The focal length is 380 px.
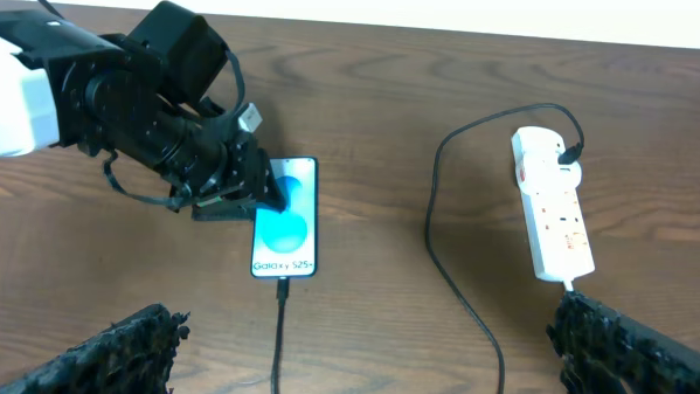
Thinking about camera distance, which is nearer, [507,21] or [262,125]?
[262,125]

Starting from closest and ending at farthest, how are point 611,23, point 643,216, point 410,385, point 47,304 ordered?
point 410,385, point 47,304, point 643,216, point 611,23

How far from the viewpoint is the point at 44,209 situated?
0.48m

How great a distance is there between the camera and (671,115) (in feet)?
1.83

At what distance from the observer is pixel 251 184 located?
14.67 inches

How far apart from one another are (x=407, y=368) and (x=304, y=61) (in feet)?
1.51

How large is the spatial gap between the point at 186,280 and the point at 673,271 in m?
0.58

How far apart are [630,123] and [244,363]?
0.62 m

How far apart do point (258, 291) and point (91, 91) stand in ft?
0.90

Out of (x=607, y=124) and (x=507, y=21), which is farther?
(x=507, y=21)

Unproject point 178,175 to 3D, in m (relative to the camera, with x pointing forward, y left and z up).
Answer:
(0.337, 0.152, 0.019)

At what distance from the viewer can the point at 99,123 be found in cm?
25.3

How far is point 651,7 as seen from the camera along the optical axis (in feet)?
1.86

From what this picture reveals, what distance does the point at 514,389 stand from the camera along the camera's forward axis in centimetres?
39.3

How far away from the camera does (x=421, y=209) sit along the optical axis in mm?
487

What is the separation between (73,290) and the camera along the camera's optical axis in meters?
0.44

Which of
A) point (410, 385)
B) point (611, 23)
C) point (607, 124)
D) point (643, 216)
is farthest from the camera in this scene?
point (611, 23)

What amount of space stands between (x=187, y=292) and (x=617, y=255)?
20.44 inches

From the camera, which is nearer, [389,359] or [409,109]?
[389,359]

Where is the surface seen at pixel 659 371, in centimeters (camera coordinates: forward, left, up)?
(6.3, -5.2, -2.9)

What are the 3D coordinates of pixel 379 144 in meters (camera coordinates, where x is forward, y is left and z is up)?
(0.531, -0.041, 0.073)

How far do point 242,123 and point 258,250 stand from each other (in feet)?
0.49

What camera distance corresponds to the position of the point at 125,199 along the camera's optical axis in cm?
48.9
